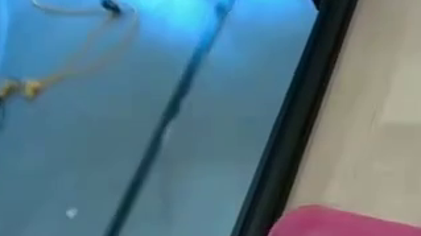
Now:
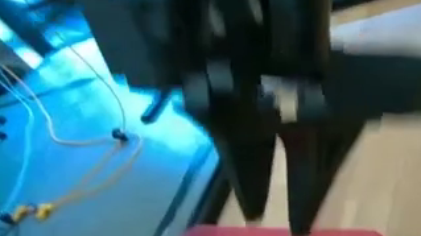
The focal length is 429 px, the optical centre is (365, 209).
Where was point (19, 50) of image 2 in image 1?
out of view
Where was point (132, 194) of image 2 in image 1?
[130, 78]
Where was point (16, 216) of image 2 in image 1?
[1, 92]
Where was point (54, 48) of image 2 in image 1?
out of view
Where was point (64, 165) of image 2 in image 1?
[48, 36]
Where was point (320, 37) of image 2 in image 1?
moved
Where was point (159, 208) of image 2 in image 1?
[161, 97]
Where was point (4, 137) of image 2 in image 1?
out of view
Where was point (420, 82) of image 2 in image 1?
moved
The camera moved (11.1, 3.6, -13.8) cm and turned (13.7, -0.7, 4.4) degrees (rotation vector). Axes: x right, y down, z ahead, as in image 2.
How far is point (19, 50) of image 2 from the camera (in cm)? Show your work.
Match in image 1: out of view, so can't triangulate
Estimated depth ~ 331.0 cm
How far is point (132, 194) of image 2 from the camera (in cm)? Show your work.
Match in image 1: (130, 78)
Lens distortion: small
With the camera's turn undone = (130, 78) rotated by (-13.7, 0.7, -4.4) degrees = (140, 202)
Shift in x = 140 - 132 = 8 px, too small to triangulate
Estimated depth ~ 216.6 cm
